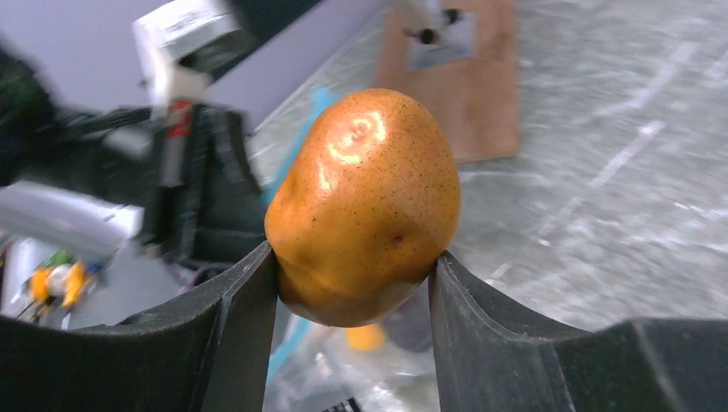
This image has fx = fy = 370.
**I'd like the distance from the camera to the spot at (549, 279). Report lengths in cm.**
Close to 35.8 cm.

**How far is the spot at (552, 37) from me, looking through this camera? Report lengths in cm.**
Roughly 49.6 cm.

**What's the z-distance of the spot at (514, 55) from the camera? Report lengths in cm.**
Roughly 49.8 cm from the viewpoint.

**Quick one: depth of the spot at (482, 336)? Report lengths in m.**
Approximately 0.070 m.

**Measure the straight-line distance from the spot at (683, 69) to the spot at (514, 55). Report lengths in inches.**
Straight line: 7.2 in.

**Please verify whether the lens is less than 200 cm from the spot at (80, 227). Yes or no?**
yes

